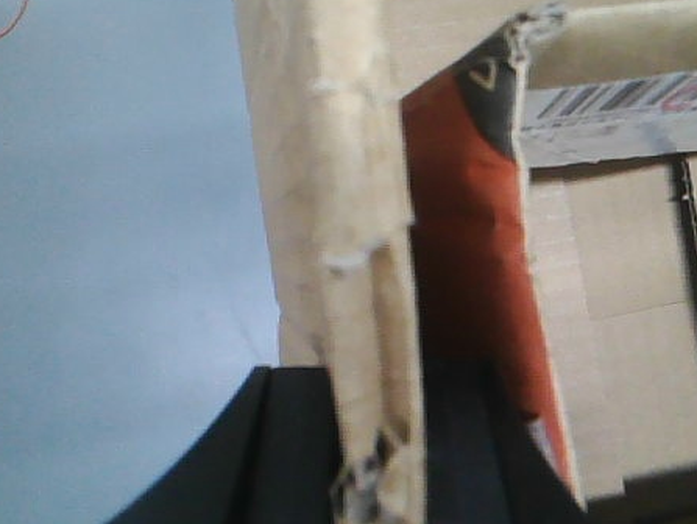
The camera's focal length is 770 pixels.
measured distance the barcode label seen at (689, 102) to the brown cardboard box seen at (307, 88):
152 mm
the brown cardboard box seen at (307, 88) observed depth:
90 mm
spatial distance point (649, 244) to point (540, 205):
43 mm
